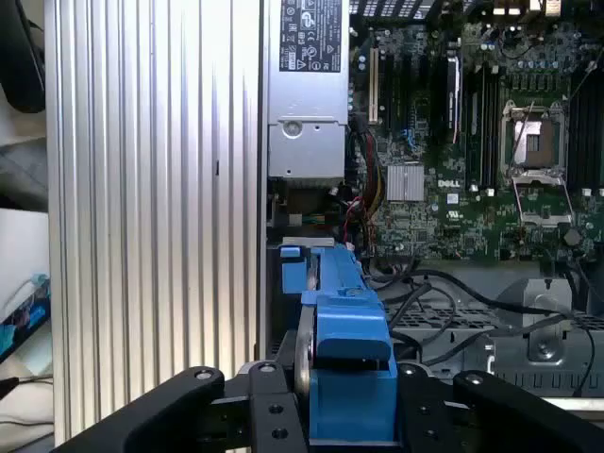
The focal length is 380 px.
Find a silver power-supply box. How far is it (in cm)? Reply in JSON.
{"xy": [307, 28], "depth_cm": 30.5}
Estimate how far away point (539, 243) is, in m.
0.456
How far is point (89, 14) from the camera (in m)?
0.464
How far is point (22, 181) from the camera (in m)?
0.616
